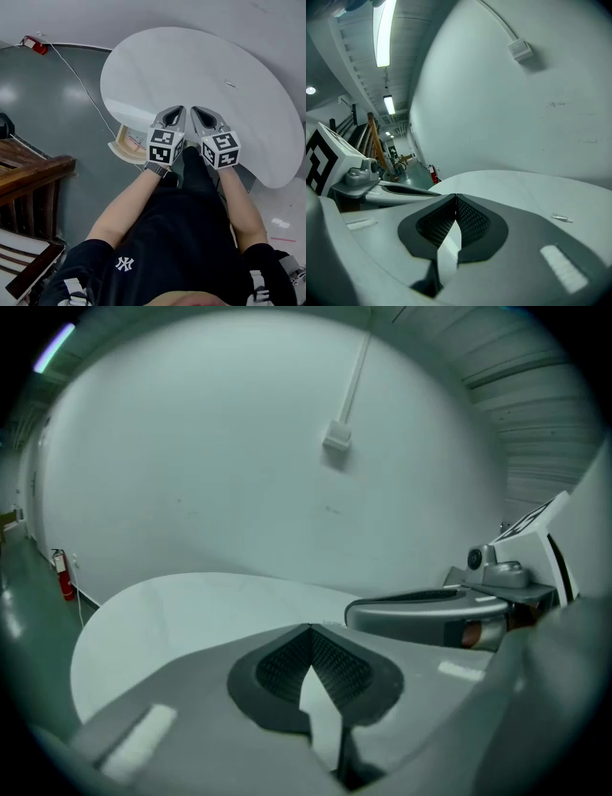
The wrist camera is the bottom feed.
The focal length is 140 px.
What is the depth separation between the spot at pixel [238, 621] and the spot at pixel [272, 569], the farther of the two?
(1) 374 millimeters
(2) 568 millimeters
(3) 246 millimeters
Answer:
3
What is the depth separation between the spot at pixel [403, 630] and the spot at pixel [322, 618], the farther of the two?
(1) 350 millimeters
(2) 592 millimeters
Answer:
1
Looking at this photo, what's the depth of the white box at [335, 435]?
(1) 668 millimeters
(2) 147 millimeters
(3) 403 millimeters
(4) 243 millimeters
Answer:
3
